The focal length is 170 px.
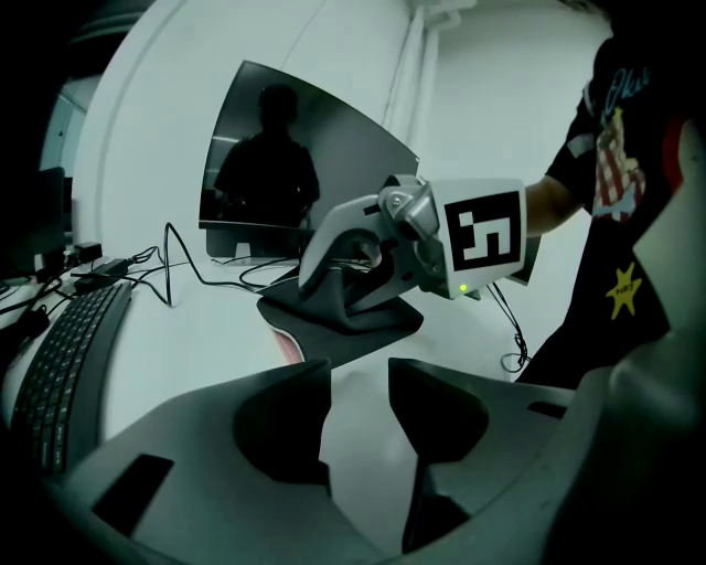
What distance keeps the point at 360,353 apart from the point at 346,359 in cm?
2.1

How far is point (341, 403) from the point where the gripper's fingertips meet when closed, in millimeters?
67

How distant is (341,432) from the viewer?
107mm

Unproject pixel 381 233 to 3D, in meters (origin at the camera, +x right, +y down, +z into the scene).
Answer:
(0.021, -0.040, 0.135)

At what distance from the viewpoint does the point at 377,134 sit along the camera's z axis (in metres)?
0.387

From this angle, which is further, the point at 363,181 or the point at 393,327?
the point at 363,181

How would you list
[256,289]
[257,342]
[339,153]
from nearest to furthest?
[257,342]
[256,289]
[339,153]

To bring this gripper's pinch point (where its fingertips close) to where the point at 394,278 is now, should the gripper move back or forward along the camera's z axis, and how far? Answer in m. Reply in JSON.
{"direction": "forward", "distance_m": 0.046}

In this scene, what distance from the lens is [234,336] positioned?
0.174m

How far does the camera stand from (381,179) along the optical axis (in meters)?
0.462

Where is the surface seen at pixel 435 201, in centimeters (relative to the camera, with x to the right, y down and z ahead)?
(4.9, -5.0, 9.2)

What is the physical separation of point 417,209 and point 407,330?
0.712 ft

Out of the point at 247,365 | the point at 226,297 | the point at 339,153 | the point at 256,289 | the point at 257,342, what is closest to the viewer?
the point at 247,365

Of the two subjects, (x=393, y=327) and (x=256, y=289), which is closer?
(x=393, y=327)

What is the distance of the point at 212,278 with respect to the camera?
283 millimetres

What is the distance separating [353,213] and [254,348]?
180 millimetres

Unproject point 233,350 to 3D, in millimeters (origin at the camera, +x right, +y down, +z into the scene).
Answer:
(-138, 78, 155)

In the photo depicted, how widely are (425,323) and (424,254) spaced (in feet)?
0.749

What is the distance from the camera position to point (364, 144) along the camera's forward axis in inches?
14.96

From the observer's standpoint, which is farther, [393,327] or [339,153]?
[339,153]

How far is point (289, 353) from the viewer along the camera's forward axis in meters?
0.176

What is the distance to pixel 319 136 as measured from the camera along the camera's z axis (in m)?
0.306

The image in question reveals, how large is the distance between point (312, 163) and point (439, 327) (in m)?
0.450

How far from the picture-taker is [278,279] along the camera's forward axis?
0.345m

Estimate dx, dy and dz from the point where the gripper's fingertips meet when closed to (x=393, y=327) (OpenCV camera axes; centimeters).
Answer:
(5.0, 1.8, 14.2)

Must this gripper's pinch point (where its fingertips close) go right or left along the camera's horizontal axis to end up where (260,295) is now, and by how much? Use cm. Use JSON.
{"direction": "left", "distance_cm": 18.0}

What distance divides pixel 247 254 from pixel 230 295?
0.623 ft
